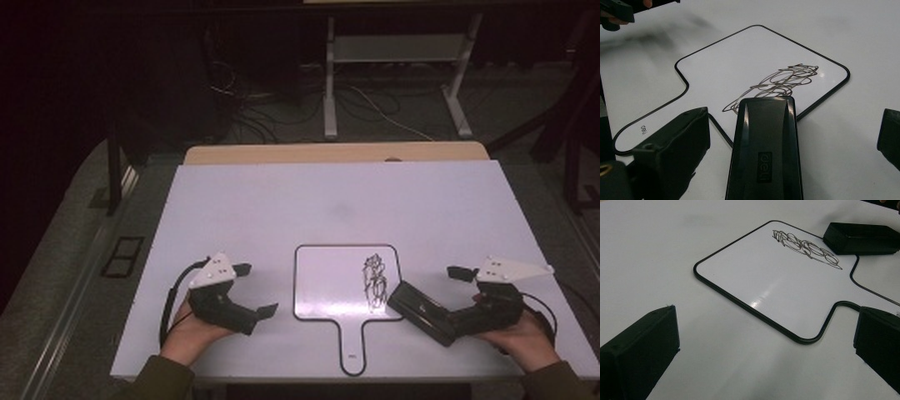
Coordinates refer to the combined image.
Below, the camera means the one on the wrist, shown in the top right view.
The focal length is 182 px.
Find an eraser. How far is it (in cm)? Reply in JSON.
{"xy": [765, 146], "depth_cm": 13.3}
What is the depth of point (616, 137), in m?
0.191
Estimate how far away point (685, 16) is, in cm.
40.9
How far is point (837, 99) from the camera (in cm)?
19.4
